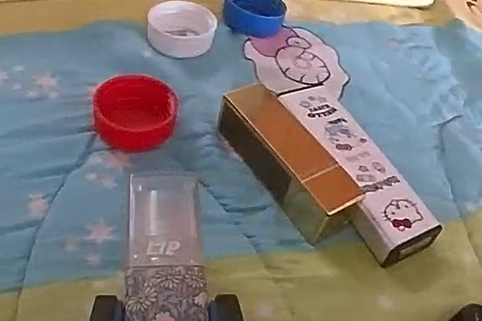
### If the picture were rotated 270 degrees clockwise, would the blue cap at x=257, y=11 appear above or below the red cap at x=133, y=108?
above

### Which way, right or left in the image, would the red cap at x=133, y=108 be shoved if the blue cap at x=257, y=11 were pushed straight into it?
left

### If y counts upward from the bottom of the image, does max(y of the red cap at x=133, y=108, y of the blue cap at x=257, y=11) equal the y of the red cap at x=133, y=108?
no

